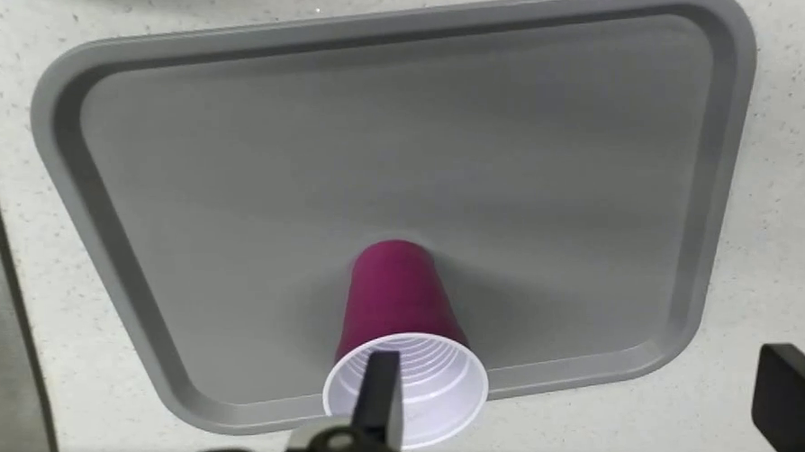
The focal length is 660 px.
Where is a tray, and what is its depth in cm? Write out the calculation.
Location: (511, 130)
Endpoints: (86, 246), (729, 181)
Size in the image = √((729 − 86)² + (246 − 181)²) = 646 px
Real size ≈ 41.2 cm
Depth = focal length × real size ÷ size in the image = 660 × 41.2 ÷ 646 = 42.1 cm
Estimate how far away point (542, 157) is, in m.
0.42
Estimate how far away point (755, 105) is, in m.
0.42
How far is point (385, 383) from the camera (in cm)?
13.8
